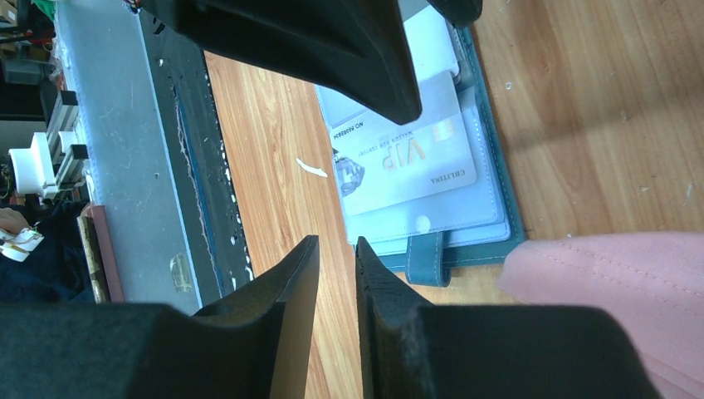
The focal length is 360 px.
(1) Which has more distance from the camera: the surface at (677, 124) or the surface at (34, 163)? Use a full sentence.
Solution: For the surface at (34, 163) versus the surface at (677, 124), the deeper object is the surface at (34, 163).
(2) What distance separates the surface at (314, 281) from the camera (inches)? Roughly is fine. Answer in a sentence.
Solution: The camera's distance to the surface at (314, 281) comes out to 5 inches.
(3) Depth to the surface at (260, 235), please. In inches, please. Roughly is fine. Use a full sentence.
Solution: The camera sees the surface at (260, 235) at a depth of 12 inches.
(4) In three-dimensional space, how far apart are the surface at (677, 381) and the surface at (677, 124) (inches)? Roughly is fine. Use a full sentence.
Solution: Going straight from the surface at (677, 381) to the surface at (677, 124) covers 3 inches.
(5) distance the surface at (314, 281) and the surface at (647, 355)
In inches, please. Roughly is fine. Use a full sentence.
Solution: Taking depth into account, the surface at (314, 281) and the surface at (647, 355) are 5 inches apart.
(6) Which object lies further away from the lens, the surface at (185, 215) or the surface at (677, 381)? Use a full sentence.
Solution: Of the pair the surface at (185, 215) and the surface at (677, 381), the one farther out is the surface at (185, 215).
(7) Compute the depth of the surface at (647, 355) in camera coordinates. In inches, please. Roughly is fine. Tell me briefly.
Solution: The surface at (647, 355) sits 5 inches from the camera.
